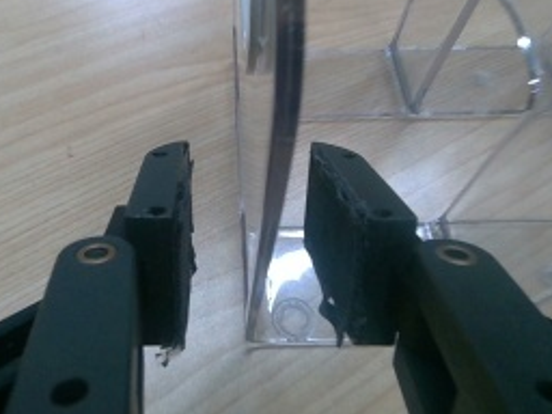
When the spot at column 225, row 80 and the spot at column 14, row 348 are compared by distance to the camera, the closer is the spot at column 14, row 348.
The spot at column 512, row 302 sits 7 cm from the camera.
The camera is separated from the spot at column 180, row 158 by 10 cm.
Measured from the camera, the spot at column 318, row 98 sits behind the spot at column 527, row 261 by 3 cm.
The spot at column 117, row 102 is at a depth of 22 cm.
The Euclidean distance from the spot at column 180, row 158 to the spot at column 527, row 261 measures 15 cm.
